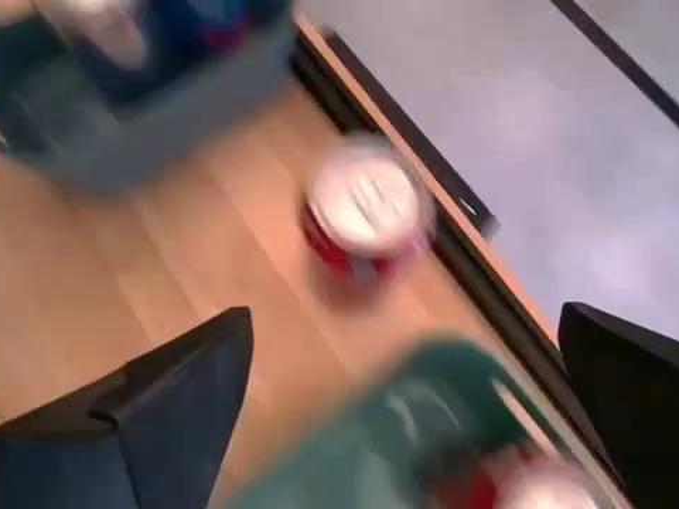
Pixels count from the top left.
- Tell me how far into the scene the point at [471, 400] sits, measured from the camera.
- approx. 28.5 cm
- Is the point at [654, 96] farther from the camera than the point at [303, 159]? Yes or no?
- yes
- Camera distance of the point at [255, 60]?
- approx. 30.2 cm
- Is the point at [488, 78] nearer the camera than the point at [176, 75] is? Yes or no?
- no
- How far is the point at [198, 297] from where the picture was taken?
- approx. 31.4 cm
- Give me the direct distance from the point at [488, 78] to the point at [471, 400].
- approx. 131.3 cm
